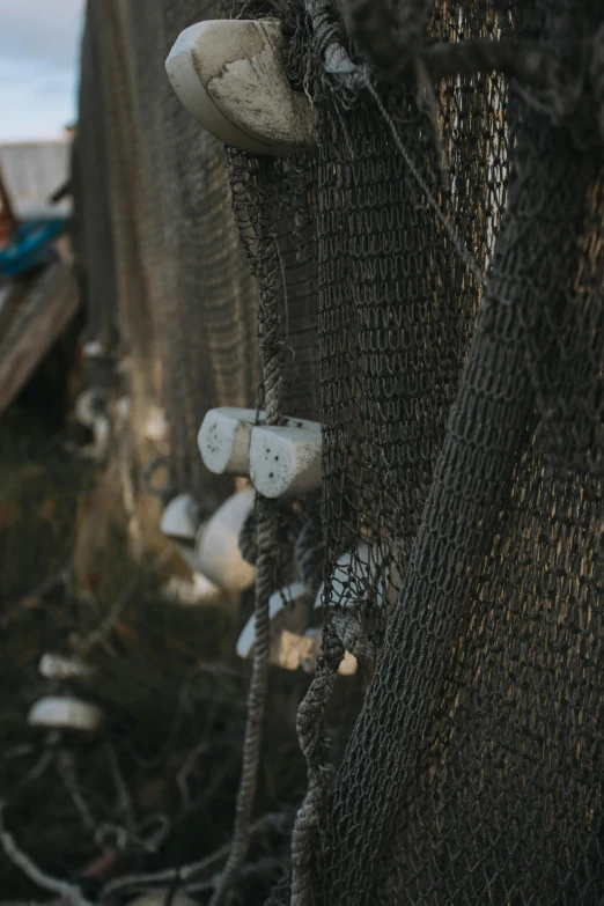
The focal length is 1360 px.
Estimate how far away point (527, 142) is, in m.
0.797
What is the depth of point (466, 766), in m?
0.940
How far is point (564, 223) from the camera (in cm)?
79.5
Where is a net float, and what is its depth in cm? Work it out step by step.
Pixel: (242, 86)
Endpoints: (185, 29), (307, 149)
Apparent size = √((307 - 185)² + (149 - 29)²) = 171 px
Actual size ≈ 12.0 cm
Depth = focal length · actual size / apparent size = 1360 · 12.0 / 171 = 95.4 cm
